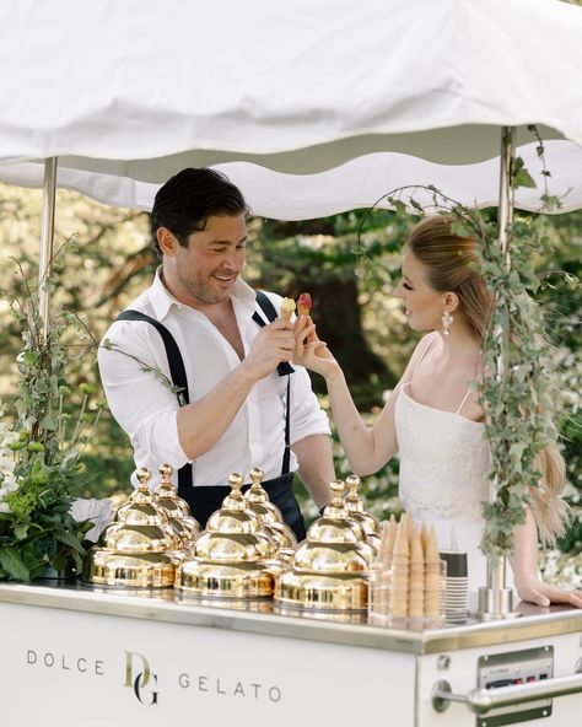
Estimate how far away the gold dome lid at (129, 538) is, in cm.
517.1
